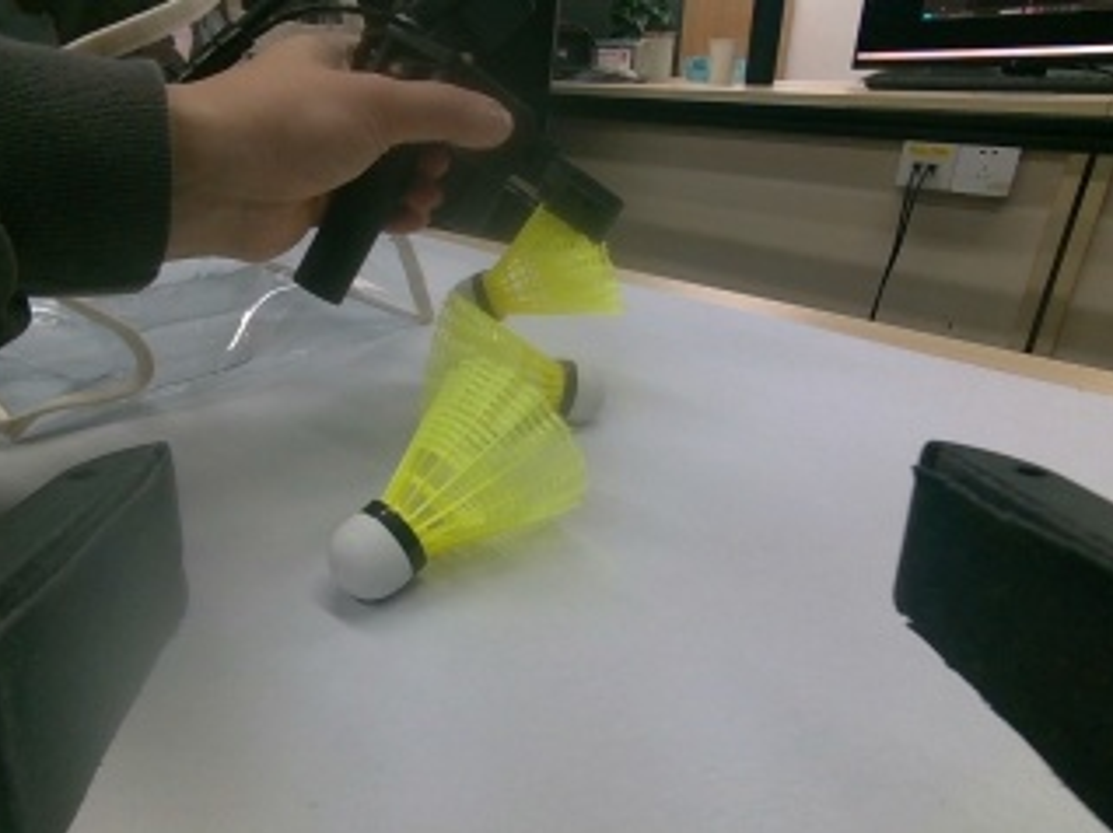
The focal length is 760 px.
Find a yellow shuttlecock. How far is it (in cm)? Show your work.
Pixel: (491, 474)
Edge pixels: (343, 523), (556, 416)
Size in the image = √((556 - 343)² + (523 - 416)²) = 238 px
Real size ≈ 7.4 cm
Distance from the camera = focal length · real size / size in the image = 760 · 7.4 / 238 = 23.6 cm
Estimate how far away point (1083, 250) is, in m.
1.266
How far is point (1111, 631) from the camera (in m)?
0.064
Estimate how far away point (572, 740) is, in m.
0.187
